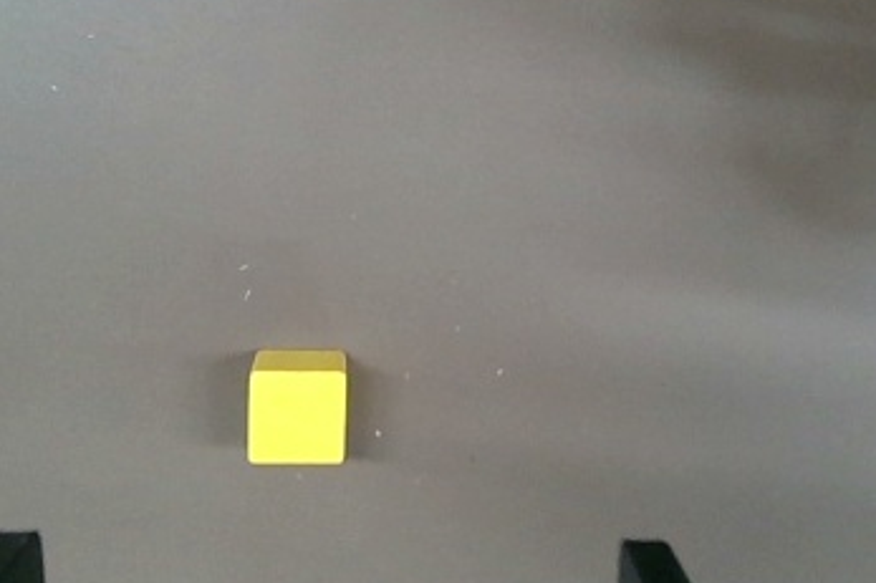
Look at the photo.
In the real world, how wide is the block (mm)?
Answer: 49
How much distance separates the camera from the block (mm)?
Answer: 498
